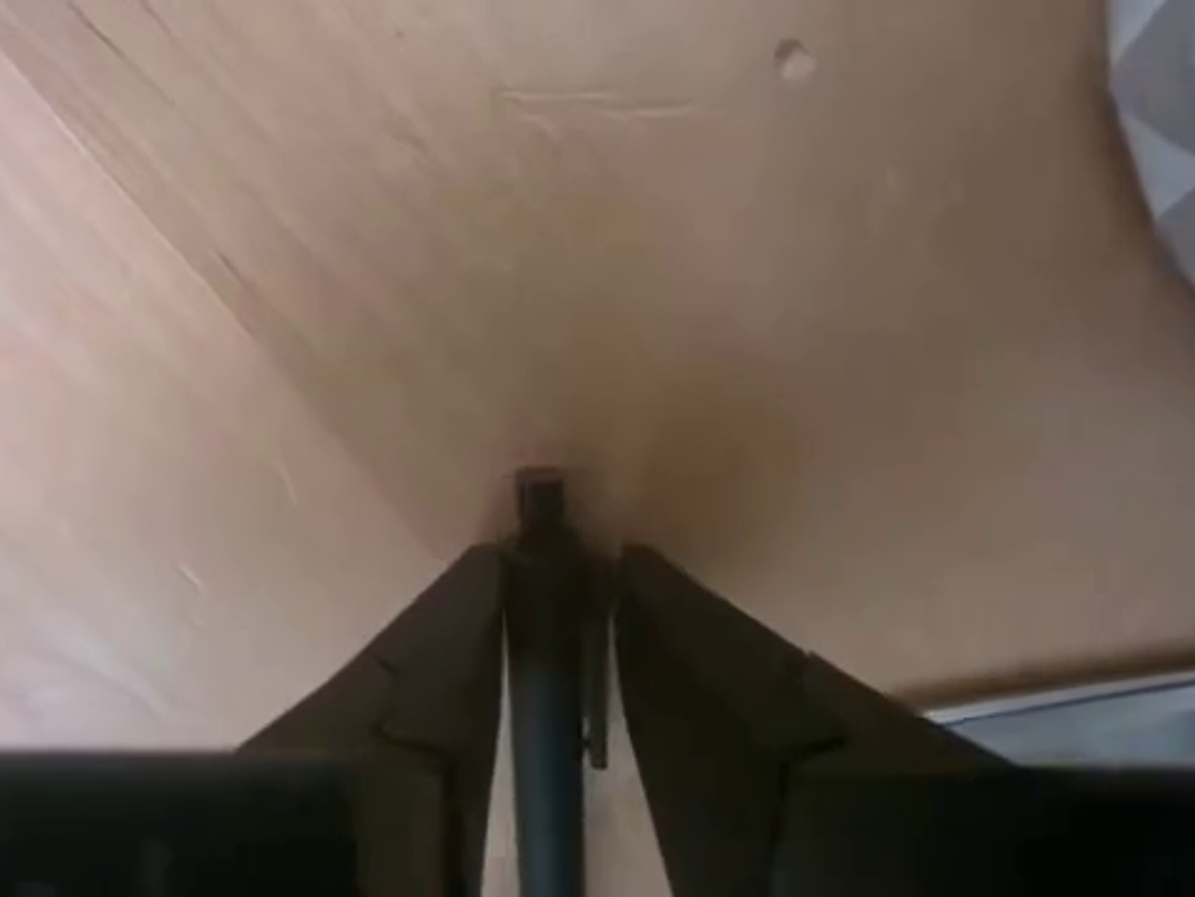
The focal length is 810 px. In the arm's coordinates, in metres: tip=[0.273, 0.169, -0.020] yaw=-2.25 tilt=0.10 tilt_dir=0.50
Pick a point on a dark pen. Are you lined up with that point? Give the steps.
Dark pen: pixel (543, 654)
Going straight down, the gripper lands at: (564, 585)
Error right in the picture ≈ -0.002 m
Error up in the picture ≈ 0.000 m
Picture right, in the arm's axes = (cos(yaw), sin(yaw)) = (cos(-2.25), sin(-2.25)) = (-0.628, -0.778)
Picture up, in the arm's axes = (-sin(yaw), cos(yaw)) = (0.778, -0.628)
Move = error right × picture right + error up × picture up = -0.002 × (-0.628, -0.778) + 0.000 × (0.778, -0.628) = (0.001, 0.002) m
Target = tip + move = (0.273, 0.169) + (0.001, 0.002) = (0.274, 0.171) m
Length of the move = √(0.001² + 0.002²) = 0.002 m
Lined up (within 0.02 m)? 0.002 < 0.02, so yes
